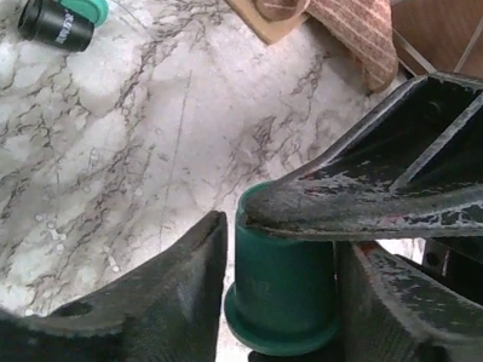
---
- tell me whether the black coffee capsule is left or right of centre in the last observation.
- Left
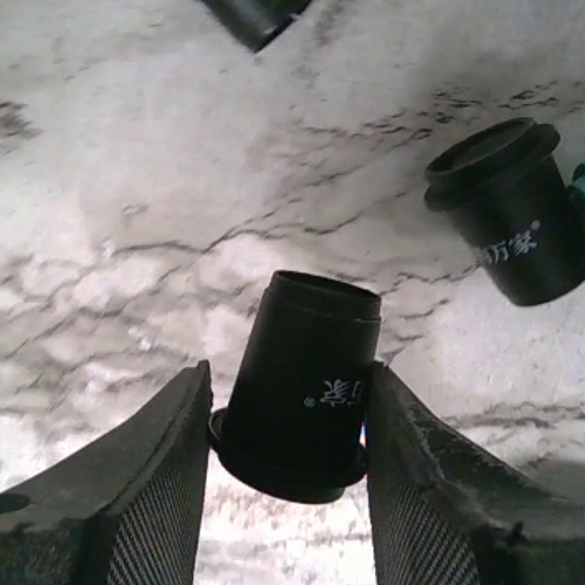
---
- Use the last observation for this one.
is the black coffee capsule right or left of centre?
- Right
